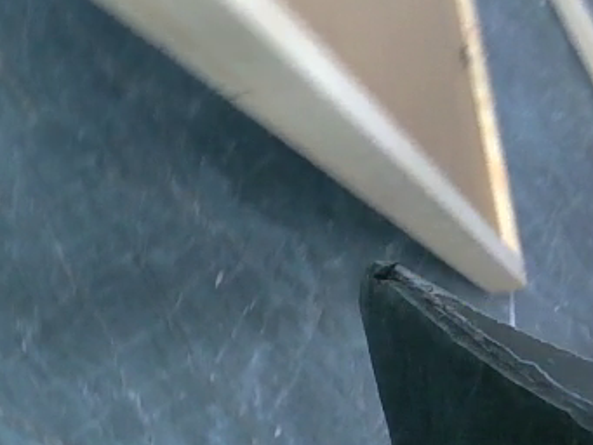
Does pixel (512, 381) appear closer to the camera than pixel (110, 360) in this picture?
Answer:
Yes.
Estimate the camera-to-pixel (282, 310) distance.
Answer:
That's 0.364 m.
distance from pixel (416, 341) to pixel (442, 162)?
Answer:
Approximately 0.264 m.
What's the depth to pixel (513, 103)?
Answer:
About 0.512 m from the camera.
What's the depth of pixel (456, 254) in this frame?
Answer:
Depth: 0.367 m.
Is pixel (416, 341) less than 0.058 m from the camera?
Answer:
No.
